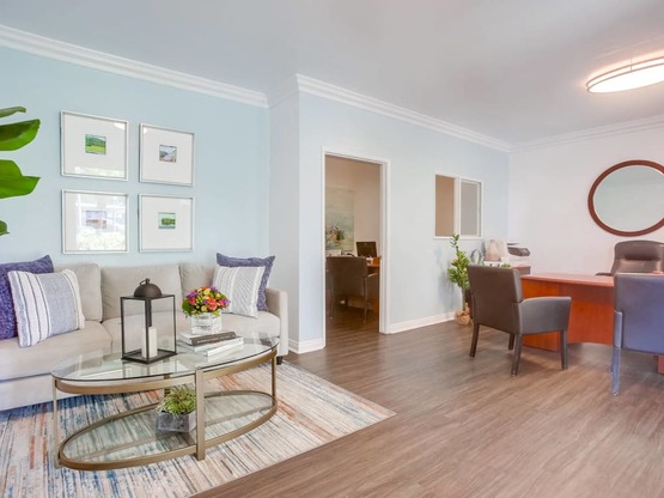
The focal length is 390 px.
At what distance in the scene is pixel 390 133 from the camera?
15.4 feet

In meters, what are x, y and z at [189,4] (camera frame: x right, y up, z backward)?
(-0.99, 1.70, -2.70)

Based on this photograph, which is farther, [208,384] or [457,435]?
[208,384]

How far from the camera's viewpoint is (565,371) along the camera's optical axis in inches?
134

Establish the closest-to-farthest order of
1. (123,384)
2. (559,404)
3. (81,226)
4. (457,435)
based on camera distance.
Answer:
(123,384) → (457,435) → (559,404) → (81,226)

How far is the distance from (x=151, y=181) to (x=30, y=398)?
2025mm

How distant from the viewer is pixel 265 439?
226cm

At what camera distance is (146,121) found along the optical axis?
3.70 m

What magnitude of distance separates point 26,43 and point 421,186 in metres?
4.18

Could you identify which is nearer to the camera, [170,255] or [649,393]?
[649,393]

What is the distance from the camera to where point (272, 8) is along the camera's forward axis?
9.00 feet

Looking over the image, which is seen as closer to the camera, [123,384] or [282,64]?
[123,384]

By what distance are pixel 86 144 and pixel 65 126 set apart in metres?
0.20

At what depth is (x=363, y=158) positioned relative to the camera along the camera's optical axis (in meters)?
4.44

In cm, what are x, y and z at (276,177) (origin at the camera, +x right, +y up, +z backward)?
(-60, 78, -428)

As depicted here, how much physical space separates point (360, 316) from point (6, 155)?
4365mm

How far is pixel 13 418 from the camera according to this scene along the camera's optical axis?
8.16ft

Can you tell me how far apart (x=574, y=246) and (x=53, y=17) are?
264 inches

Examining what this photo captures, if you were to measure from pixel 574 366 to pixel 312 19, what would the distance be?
370cm

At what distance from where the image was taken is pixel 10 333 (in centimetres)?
263

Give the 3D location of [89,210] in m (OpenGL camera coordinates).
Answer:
(-2.13, 0.34, -3.42)

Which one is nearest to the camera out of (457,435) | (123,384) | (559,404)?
(123,384)

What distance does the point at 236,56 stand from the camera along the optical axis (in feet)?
11.4
